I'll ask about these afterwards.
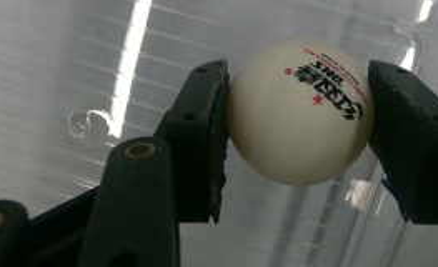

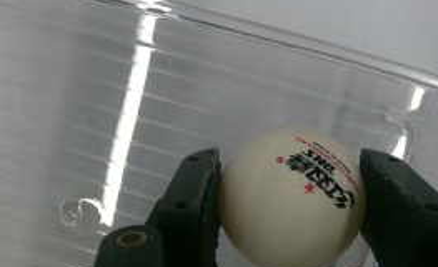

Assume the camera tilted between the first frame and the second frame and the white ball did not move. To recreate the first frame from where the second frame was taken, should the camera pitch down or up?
Down.
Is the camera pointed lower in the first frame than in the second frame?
Yes.
